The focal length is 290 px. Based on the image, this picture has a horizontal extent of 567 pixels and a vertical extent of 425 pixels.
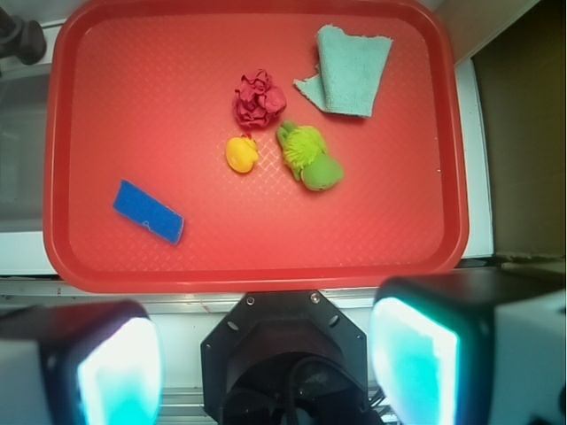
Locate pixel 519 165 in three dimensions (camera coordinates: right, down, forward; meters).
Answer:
(0.269, -0.056, 0.293)

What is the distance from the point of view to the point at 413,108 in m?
0.335

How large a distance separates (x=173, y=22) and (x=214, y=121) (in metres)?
0.135

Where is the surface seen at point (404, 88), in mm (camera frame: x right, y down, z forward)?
(160, -151, 336)

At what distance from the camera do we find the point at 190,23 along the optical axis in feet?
1.097

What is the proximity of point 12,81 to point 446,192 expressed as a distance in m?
0.551

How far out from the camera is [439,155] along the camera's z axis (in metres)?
0.332

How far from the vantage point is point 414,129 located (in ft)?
1.094

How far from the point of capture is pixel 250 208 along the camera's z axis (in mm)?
323

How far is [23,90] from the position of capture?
337 millimetres

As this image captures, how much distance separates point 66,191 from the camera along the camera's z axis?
31.5cm

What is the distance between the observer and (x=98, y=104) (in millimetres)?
325

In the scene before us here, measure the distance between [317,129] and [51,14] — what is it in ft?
1.194

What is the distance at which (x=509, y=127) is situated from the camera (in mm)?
301

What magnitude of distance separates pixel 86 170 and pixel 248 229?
7.67 inches

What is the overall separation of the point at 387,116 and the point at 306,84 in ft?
0.329

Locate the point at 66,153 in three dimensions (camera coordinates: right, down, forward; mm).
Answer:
(-229, -71, 316)

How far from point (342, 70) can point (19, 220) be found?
0.419 m
